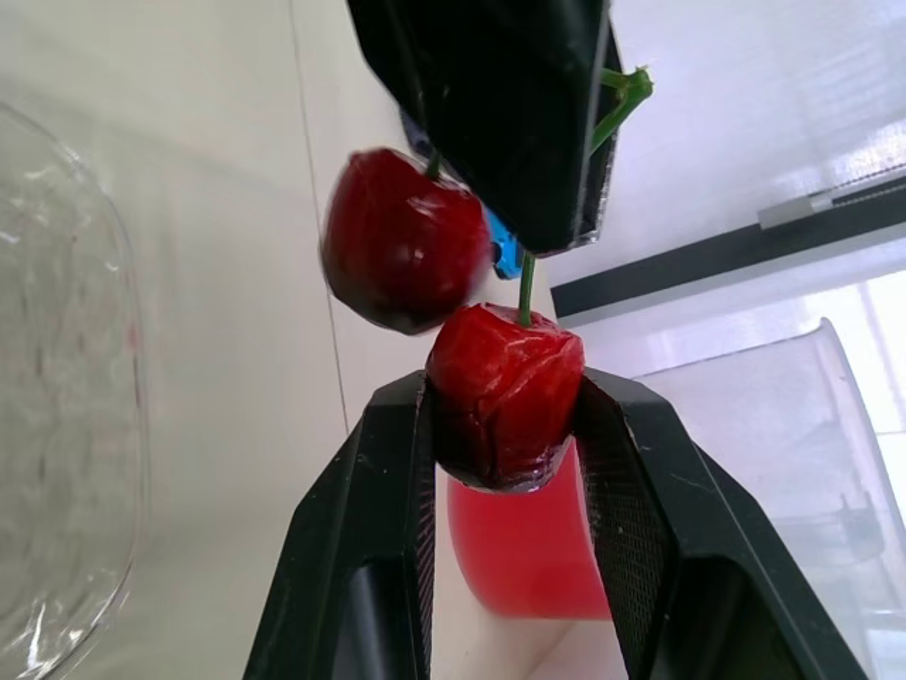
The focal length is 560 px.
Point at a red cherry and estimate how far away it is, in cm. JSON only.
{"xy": [406, 237], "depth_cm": 8.6}
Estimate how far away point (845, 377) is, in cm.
29.7
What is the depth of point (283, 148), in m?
0.339
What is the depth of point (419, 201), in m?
0.086
